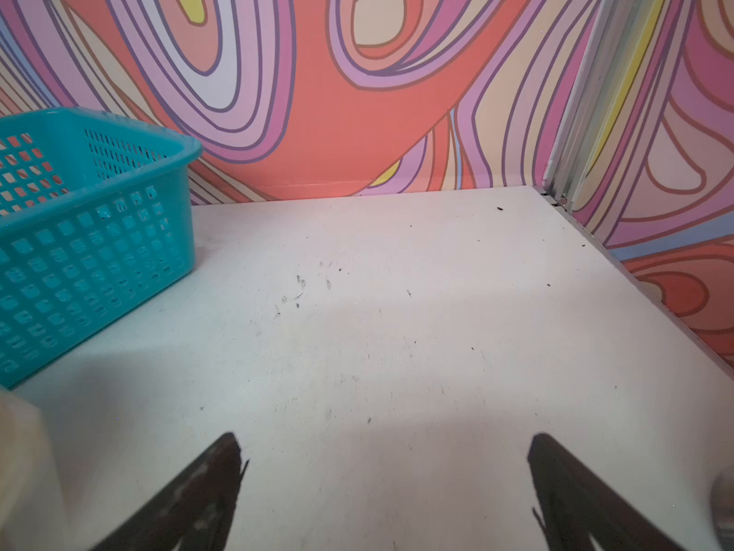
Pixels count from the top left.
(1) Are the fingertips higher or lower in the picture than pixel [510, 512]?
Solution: higher
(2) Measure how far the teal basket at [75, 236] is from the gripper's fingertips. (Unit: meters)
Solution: 0.251
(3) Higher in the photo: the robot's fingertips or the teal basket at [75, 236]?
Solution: the teal basket at [75, 236]
